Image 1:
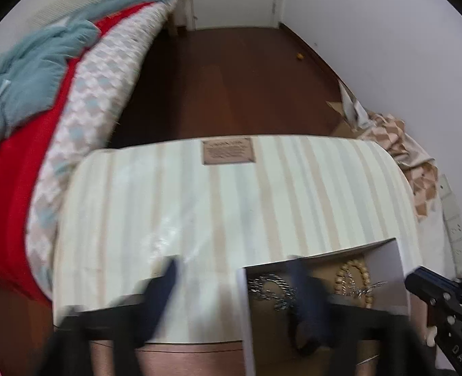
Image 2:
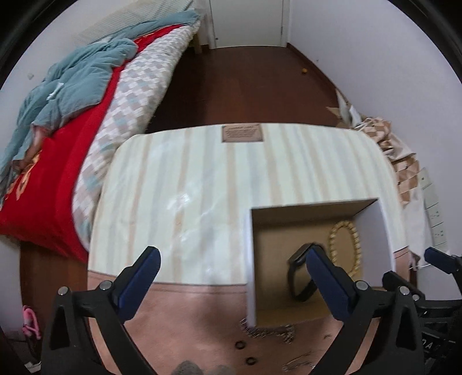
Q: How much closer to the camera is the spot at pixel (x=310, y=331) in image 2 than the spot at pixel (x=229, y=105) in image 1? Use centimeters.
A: 85.9 centimetres
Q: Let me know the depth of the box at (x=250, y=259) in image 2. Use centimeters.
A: 15.9 centimetres
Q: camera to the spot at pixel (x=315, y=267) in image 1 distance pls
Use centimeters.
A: 22.6 centimetres
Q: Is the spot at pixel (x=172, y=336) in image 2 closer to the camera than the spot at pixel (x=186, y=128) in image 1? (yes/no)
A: yes
